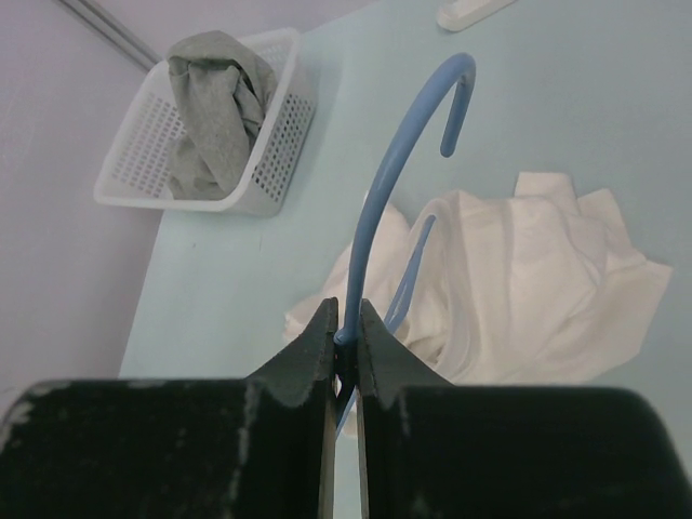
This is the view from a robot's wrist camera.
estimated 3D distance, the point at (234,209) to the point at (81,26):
479 mm
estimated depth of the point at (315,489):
64 mm
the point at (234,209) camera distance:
503 mm
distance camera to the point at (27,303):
591 mm
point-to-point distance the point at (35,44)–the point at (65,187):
212 mm
